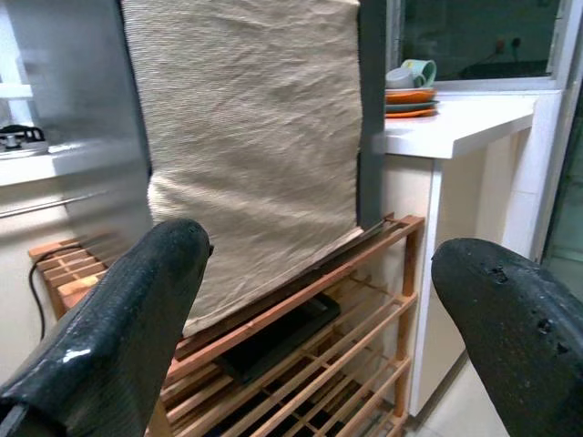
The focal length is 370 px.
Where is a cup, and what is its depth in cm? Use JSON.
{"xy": [424, 70], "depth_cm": 95.1}
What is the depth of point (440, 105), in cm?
104.8
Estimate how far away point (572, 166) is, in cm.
101.8
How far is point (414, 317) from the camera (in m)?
0.798
